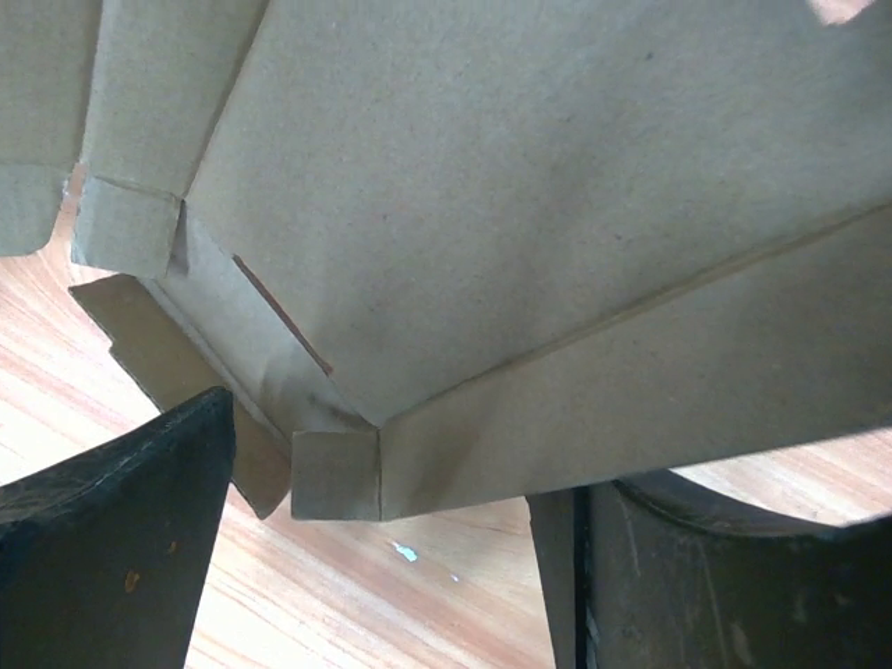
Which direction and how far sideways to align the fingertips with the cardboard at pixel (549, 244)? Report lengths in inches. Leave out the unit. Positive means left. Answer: -1.2
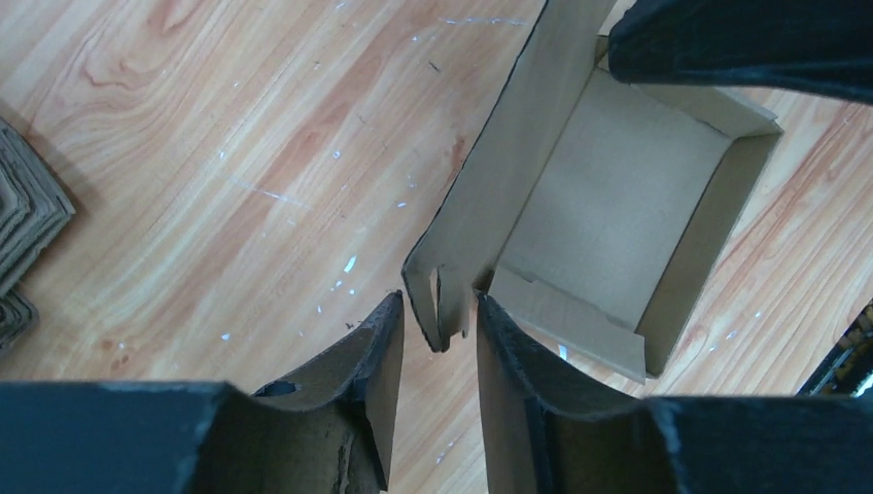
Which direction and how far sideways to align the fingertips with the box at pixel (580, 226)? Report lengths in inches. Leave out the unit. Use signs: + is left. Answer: -2.7
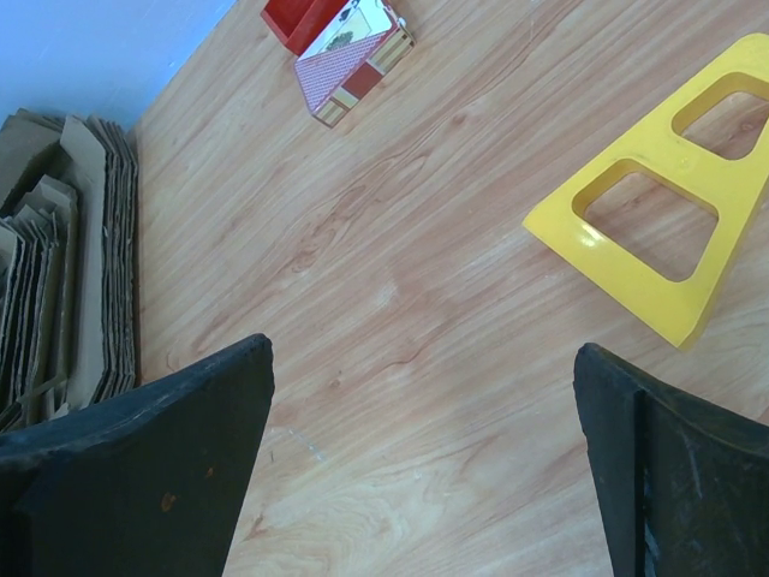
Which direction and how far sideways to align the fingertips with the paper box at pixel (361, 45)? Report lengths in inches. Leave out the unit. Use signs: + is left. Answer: 2.1
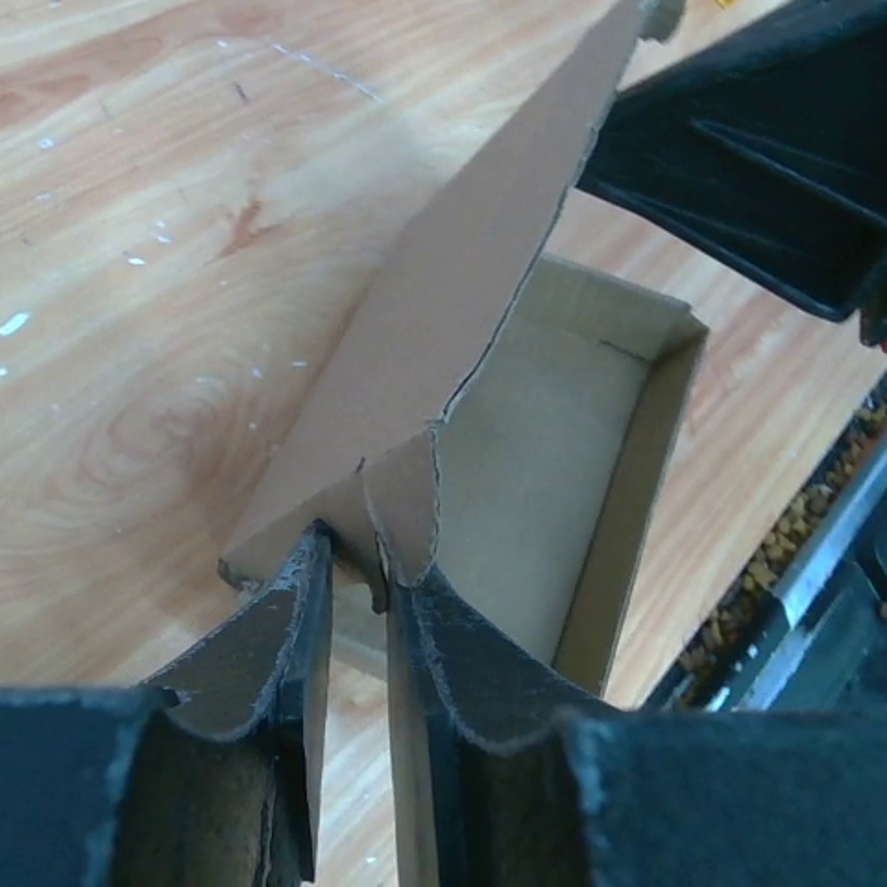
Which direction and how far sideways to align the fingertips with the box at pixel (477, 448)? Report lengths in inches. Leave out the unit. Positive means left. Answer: -1.4
